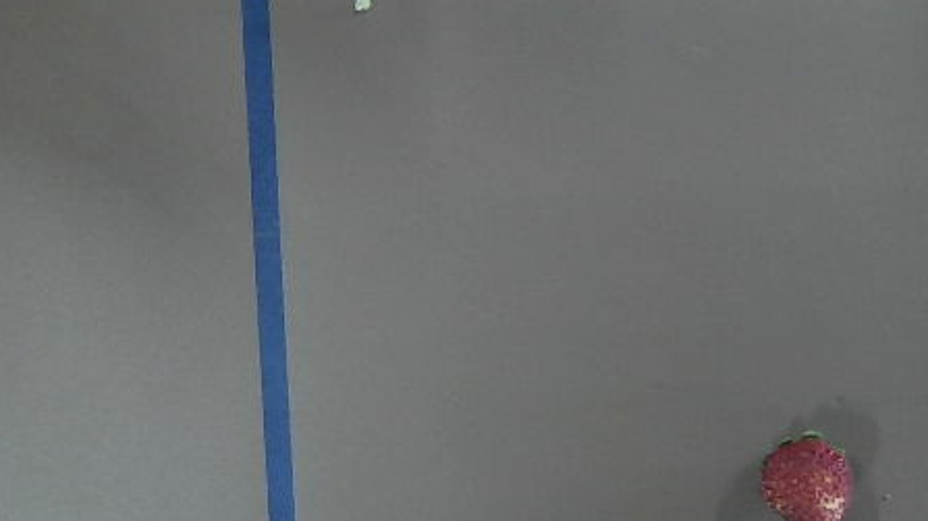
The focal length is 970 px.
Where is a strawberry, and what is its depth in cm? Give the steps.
Location: (806, 474)
Edge pixels: (771, 454), (846, 510)
Span in the image = sqrt((846 - 771)^2 + (510 - 454)^2) = 94 px
True span ≈ 3.1 cm
Depth = focal length * true span / span in the image = 970 * 3.1 / 94 = 32.0 cm
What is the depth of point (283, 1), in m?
0.339
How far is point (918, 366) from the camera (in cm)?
34.8
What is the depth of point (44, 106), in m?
0.345
